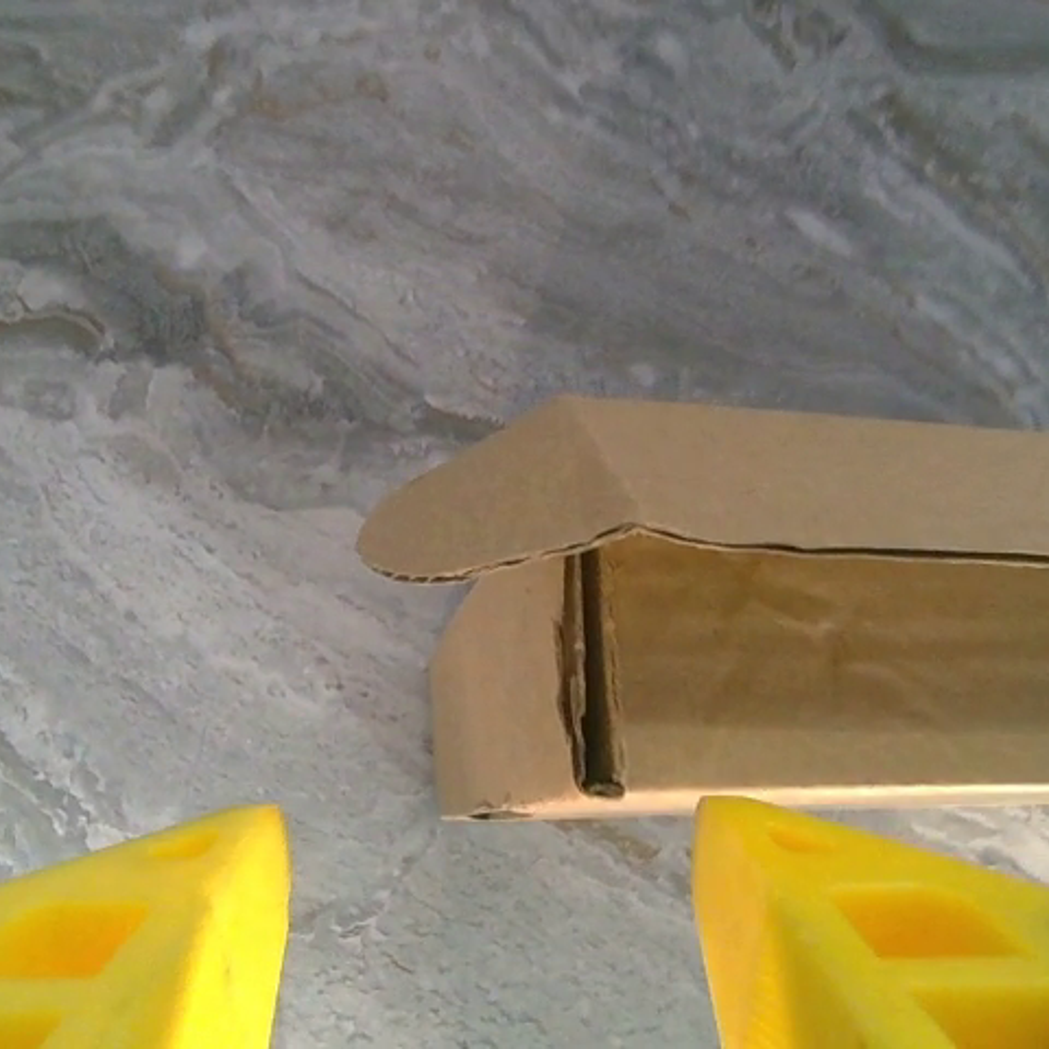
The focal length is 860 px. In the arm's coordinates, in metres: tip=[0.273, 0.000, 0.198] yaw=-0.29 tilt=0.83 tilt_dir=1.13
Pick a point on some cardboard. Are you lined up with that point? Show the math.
Cardboard: at (776, 606)
Spot straight below the gripper: (394, 854)
Error right in the image: about 0.050 m
Error up in the image: about 0.036 m
Image right, in the arm's axes = (cos(yaw), sin(yaw)) = (cos(-0.29), sin(-0.29)) = (0.958, -0.286)
Image up, in the arm's axes = (-sin(yaw), cos(yaw)) = (0.286, 0.958)
Move = error right * image right + error up * image up = 0.050 * (0.958, -0.286) + 0.036 * (0.286, 0.958) = (0.058, 0.020) m
New position = tip + move = (0.273, 0.000) + (0.058, 0.020) = (0.331, 0.020) m
Distance to move = sqrt(0.058^2 + 0.020^2) = 0.061 m
Lined up (within 0.02 m)? 0.061 >= 0.02, so no
